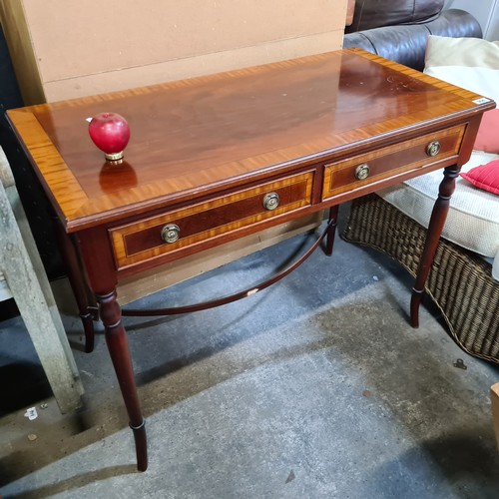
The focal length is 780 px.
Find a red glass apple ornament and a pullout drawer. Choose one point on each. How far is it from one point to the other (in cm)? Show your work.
Red glass apple ornament: pixel (110, 134), depth ≈ 169.6 cm
Pullout drawer: pixel (209, 220), depth ≈ 178.2 cm
Gap in the image plane ≈ 27.9 cm
Depth gap = 178.2 - 169.6 = 8.6 cm
Total distance = √(gap in the image plane² + depth gap²) = √(27.9² + 8.6²) = 29.2 cm
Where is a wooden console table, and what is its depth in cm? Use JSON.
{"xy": [236, 169], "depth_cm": 175.4}
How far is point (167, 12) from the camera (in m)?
2.14
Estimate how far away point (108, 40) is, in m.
2.08
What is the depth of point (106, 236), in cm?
167.0
